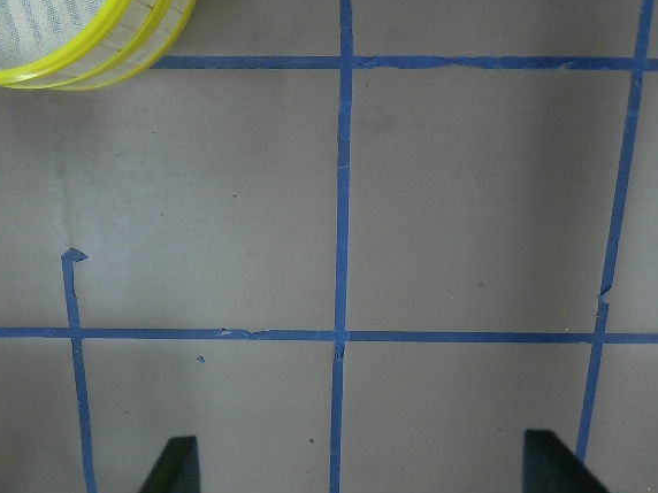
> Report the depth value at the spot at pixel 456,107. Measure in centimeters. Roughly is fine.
~44 centimeters
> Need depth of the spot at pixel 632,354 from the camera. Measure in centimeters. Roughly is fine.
~50 centimeters
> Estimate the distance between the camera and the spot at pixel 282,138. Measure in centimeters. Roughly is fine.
~45 centimeters
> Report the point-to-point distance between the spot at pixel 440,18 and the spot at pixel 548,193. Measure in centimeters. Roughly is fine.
~17 centimeters
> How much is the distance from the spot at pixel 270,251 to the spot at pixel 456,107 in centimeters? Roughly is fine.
~20 centimeters
